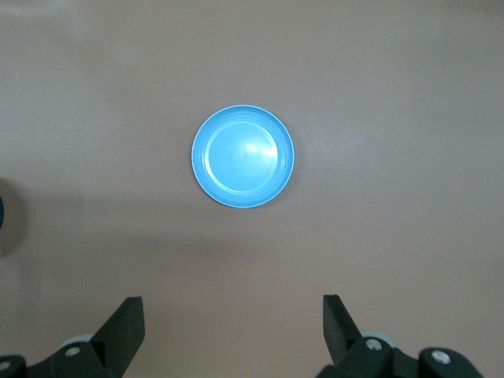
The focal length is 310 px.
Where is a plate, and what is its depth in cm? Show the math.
Location: (242, 146)
Opposite edges: (191, 156), (294, 156)
Size in the image = 294 - 191 = 103 px
Real size ≈ 19.7 cm
Distance from the camera = focal length × real size / size in the image = 310 × 19.7 / 103 = 59.3 cm
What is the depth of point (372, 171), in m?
0.61
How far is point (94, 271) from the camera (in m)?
0.63
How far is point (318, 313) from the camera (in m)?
0.63
